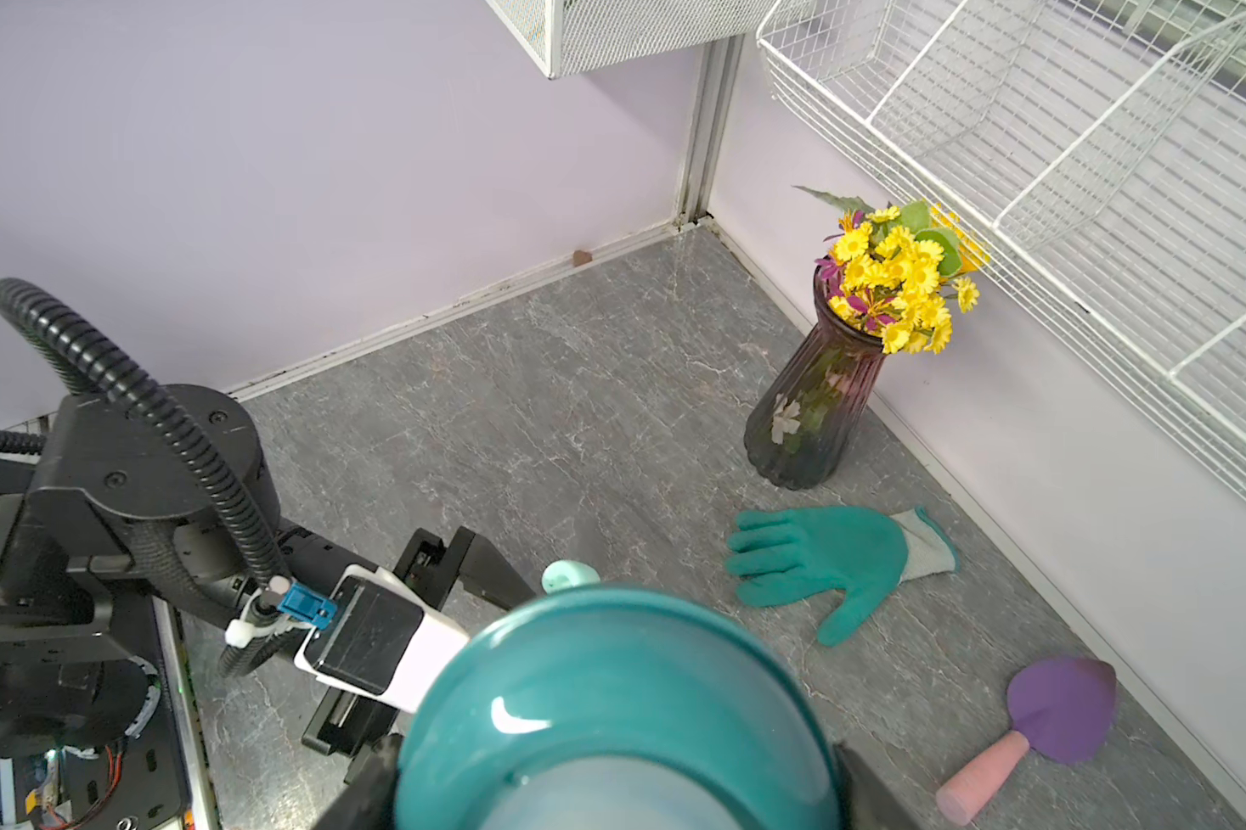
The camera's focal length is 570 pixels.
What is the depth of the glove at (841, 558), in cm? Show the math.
Actual span ≈ 12.5 cm
Edge pixels: (841, 507), (841, 641)
Span in the image = 641 - 507 = 134 px
Depth = focal length * actual span / span in the image = 570 * 12.5 / 134 = 53.2 cm
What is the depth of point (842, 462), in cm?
61.8
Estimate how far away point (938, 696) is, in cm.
50.4
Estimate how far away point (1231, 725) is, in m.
0.456
